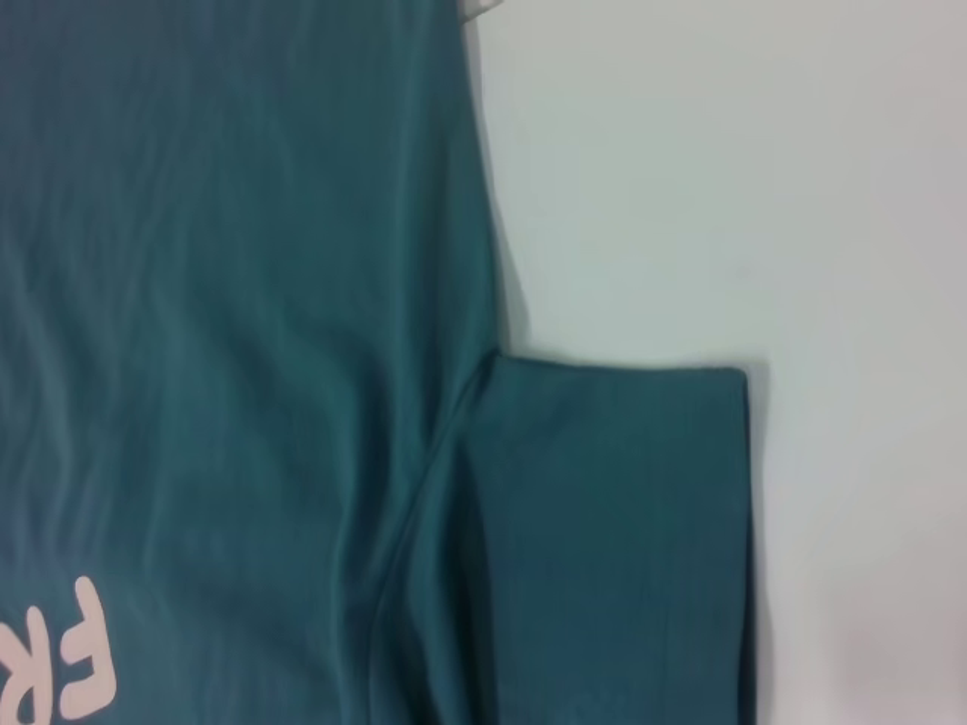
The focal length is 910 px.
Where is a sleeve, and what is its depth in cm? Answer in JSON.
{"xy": [620, 529], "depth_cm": 25.3}
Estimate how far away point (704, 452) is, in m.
0.248
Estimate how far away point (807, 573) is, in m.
0.228
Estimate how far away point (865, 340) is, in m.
0.238
